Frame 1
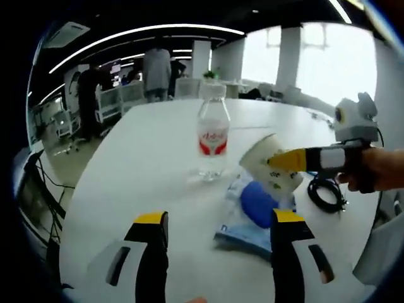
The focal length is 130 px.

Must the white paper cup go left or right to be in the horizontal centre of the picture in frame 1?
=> Left.
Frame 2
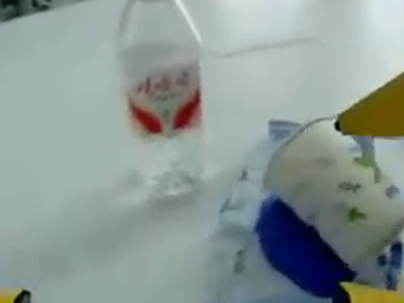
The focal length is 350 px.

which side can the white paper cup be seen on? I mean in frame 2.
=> Right.
